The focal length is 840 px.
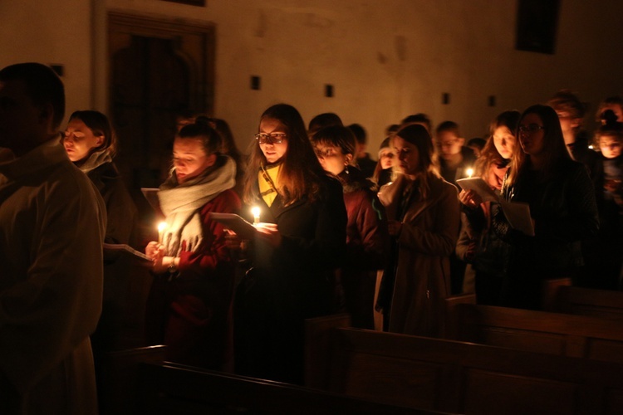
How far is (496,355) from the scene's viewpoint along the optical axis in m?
2.82

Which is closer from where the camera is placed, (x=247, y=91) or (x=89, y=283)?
(x=89, y=283)

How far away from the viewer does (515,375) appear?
278 cm

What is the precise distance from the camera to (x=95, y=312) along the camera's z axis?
8.07 feet

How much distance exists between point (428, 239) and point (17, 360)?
3.06 meters

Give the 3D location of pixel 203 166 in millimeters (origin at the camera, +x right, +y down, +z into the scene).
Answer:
(-549, -208, 4254)

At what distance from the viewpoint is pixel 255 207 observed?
3609 millimetres

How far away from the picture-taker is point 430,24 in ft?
37.5

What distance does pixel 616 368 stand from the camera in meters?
2.59

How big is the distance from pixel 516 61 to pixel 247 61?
15.8ft

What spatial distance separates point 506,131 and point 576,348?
7.89 ft

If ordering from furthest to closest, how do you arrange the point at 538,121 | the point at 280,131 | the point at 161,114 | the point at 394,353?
1. the point at 161,114
2. the point at 538,121
3. the point at 280,131
4. the point at 394,353

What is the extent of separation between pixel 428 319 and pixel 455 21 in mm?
7609

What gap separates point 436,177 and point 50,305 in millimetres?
3159

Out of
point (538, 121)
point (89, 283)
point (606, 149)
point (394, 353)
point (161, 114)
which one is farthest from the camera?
point (161, 114)

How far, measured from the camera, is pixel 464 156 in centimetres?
803

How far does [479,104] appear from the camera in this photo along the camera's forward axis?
12.2 meters

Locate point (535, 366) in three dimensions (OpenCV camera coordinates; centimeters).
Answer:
(73, 52, 274)

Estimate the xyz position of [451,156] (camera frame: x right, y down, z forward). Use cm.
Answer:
(131, -48, 785)

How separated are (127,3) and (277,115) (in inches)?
219

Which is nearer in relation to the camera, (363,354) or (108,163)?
(363,354)

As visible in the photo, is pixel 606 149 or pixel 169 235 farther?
pixel 606 149

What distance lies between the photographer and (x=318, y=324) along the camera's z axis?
308cm
